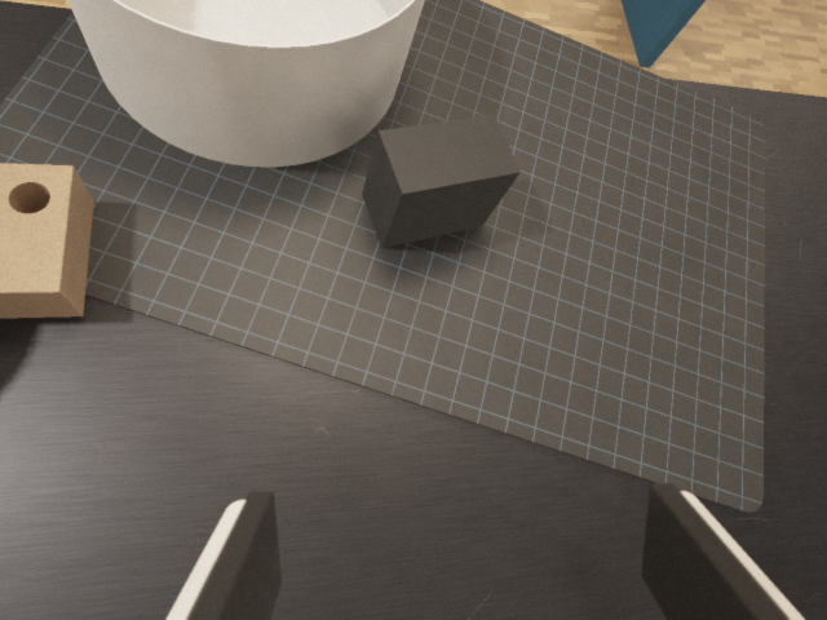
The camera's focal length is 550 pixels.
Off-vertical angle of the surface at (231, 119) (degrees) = 1°
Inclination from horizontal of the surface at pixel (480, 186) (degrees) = 90°
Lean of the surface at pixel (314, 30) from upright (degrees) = 90°
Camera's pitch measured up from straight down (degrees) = 24°
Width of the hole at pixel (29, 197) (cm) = 2.2 cm
